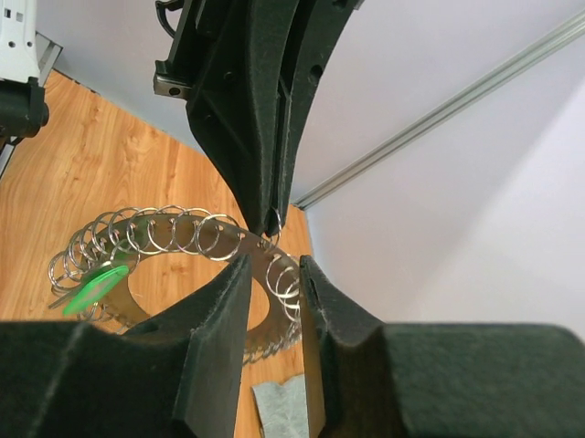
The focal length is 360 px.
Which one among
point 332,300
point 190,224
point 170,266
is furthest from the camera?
point 170,266

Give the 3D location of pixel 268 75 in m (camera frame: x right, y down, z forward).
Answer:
(-0.009, -0.062, 0.157)

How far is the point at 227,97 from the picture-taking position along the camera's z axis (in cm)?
18.2

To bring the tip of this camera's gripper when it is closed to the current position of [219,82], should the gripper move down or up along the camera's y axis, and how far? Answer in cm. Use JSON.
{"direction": "up", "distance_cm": 8.6}

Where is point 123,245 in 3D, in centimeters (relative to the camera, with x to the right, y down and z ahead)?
(-7.9, 1.4, 16.8)

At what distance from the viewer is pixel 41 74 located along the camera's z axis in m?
0.613

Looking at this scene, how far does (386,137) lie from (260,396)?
708 mm

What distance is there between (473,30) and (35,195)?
2.867 ft

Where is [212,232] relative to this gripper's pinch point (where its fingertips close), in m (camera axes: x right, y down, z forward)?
(-0.031, -0.012, 0.021)

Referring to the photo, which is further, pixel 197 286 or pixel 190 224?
pixel 197 286

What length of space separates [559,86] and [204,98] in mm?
852

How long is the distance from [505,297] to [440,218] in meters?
0.220

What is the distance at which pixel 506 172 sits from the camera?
2.451 ft

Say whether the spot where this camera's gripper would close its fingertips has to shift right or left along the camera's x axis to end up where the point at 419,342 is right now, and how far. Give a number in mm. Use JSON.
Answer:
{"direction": "right", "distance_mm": 18}

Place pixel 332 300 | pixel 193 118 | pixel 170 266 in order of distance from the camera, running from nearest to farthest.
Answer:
pixel 332 300 < pixel 193 118 < pixel 170 266

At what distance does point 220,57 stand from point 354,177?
90.2cm

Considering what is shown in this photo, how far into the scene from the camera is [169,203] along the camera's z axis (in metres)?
0.692

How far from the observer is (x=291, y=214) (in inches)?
40.46

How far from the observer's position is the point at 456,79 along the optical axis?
0.845m

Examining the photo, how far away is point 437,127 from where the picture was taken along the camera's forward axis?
2.977 feet

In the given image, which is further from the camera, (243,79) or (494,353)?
(243,79)

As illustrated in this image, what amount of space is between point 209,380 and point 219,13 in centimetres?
14.9

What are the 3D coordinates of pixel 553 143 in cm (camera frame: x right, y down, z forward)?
(52.8, -14.6, 70.4)

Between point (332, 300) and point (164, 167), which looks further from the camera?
point (164, 167)

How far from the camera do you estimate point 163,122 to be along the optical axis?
0.831m

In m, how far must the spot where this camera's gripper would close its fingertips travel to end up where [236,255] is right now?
0.030

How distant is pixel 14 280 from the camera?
437 mm
